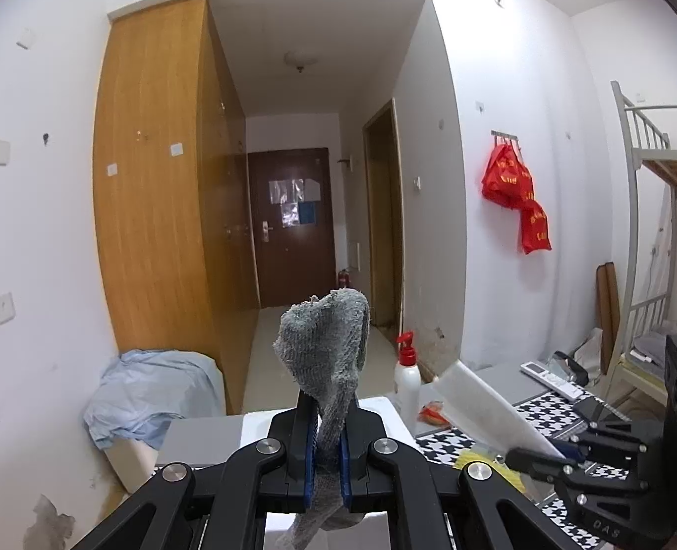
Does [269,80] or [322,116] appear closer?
[269,80]

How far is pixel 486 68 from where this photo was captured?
130.5 cm

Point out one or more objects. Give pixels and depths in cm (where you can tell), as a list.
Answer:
- grey sock (323,349): 8.5 cm
- yellow sponge (486,461)

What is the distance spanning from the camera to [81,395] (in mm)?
872

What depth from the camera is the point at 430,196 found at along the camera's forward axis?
1.76m

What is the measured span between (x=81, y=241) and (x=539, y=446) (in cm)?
162.1

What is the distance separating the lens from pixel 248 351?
2427 millimetres

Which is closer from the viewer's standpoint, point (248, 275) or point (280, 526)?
point (280, 526)

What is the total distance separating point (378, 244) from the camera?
2953 millimetres

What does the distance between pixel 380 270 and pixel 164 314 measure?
6.954ft

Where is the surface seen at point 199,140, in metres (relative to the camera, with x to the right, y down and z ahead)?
(-0.663, -0.675, 1.286)

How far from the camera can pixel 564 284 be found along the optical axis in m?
1.65

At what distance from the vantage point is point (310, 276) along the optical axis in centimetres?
403.4

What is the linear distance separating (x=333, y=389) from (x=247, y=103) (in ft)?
12.37

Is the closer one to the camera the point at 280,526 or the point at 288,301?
the point at 280,526

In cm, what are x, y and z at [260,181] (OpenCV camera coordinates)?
(-98.3, -121.4, 370.7)

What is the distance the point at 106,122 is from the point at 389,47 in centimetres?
203.2

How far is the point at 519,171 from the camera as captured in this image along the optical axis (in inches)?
51.74
